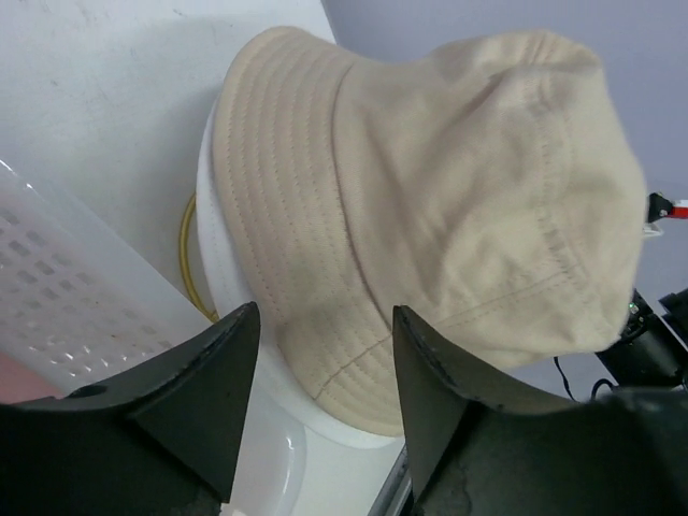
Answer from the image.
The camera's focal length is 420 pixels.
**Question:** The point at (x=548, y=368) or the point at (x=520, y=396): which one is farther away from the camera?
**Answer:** The point at (x=548, y=368)

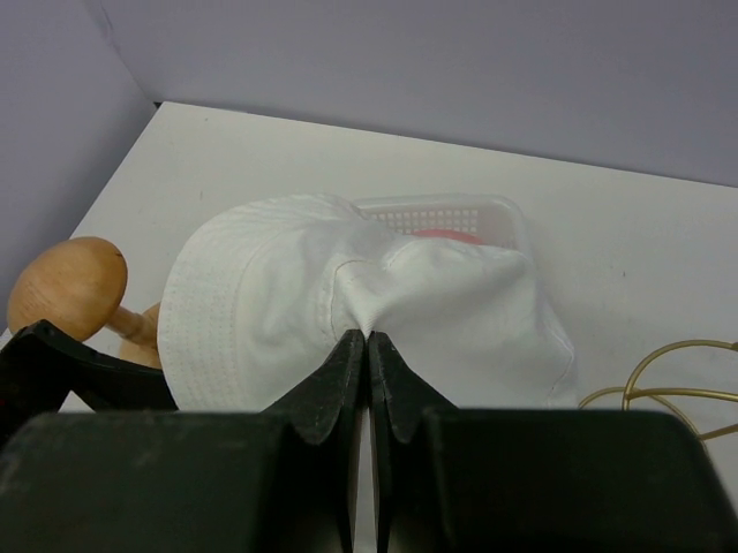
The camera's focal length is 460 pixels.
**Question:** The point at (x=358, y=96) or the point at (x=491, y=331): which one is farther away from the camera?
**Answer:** The point at (x=358, y=96)

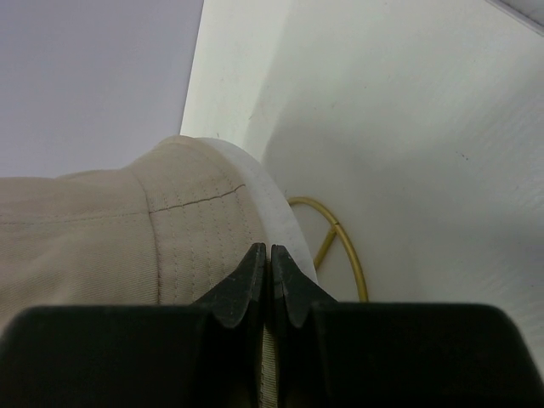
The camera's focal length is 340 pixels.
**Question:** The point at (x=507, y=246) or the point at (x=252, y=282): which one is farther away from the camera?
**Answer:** The point at (x=507, y=246)

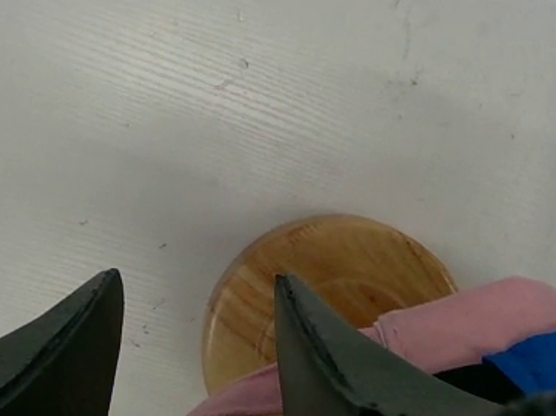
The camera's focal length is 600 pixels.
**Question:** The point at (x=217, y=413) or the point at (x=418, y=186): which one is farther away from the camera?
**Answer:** The point at (x=418, y=186)

